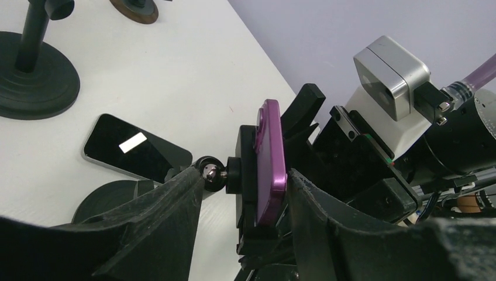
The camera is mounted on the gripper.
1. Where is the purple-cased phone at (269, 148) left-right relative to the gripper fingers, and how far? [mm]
Maybe 14 mm to the right.
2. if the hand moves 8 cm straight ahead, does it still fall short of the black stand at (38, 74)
Yes.
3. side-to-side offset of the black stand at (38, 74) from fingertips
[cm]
Roughly 25.0 cm to the left.
